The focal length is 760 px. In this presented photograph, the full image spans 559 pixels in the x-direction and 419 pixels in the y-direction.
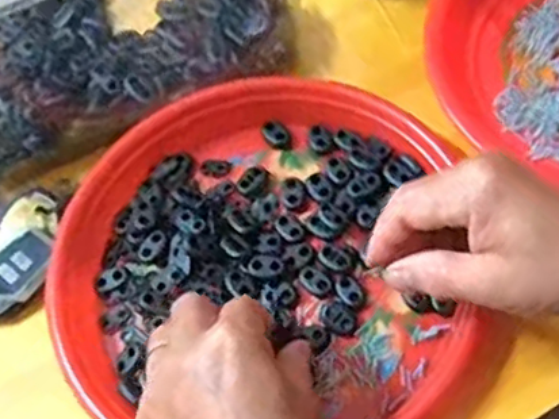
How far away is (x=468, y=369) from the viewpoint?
0.406 m

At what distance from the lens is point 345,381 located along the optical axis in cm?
41.1

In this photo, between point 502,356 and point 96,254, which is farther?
point 96,254

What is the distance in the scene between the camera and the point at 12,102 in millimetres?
497

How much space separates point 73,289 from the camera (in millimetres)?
445

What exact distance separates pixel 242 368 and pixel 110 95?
0.777 feet

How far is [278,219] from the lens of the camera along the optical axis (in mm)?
461

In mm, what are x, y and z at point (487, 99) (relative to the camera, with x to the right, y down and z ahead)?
(131, -69, 474)

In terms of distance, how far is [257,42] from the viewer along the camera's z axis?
0.497 meters

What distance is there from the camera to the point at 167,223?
0.462m

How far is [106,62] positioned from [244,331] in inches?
10.00

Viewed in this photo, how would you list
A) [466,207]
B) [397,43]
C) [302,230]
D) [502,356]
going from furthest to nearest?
[397,43]
[302,230]
[502,356]
[466,207]

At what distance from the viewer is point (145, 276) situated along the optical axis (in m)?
0.452

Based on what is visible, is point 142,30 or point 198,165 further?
point 142,30

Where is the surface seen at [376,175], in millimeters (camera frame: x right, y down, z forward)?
(59, -20, 457)

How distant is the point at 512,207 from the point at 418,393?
142 millimetres

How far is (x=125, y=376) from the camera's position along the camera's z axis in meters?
0.422

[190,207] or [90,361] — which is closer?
[90,361]

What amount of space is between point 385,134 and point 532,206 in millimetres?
168

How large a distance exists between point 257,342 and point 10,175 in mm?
227

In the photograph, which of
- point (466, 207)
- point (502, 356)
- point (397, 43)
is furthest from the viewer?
point (397, 43)

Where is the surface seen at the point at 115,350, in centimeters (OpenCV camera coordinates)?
(-9.0, 8.0, 43.7)

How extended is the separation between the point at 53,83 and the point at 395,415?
0.298m
